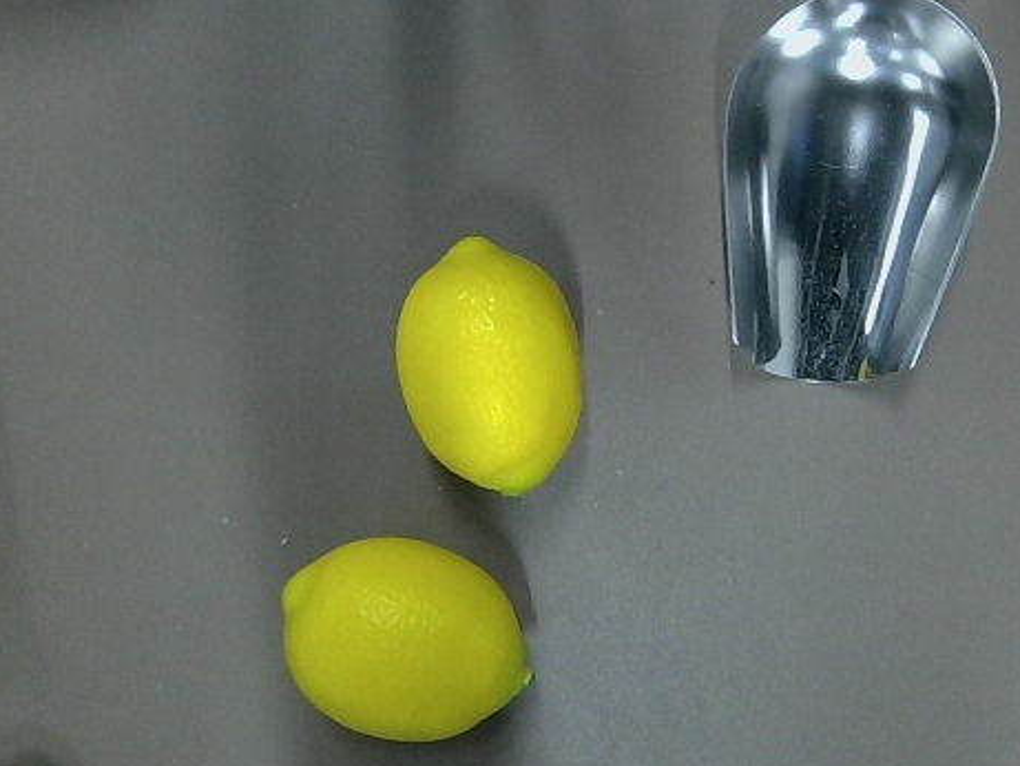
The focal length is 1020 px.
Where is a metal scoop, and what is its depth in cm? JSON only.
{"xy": [864, 105], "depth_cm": 36.6}
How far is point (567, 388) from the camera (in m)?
0.36
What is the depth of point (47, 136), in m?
0.40
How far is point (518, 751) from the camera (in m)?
0.41
